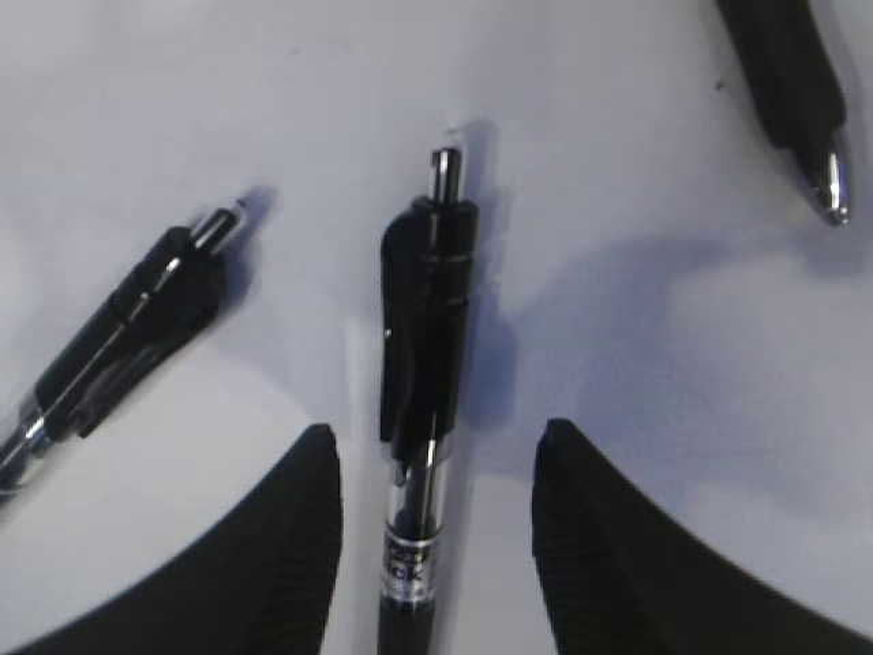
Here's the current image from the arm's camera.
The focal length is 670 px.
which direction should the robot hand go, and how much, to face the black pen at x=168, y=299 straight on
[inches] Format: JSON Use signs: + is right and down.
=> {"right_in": -1.8, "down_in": -1.0}
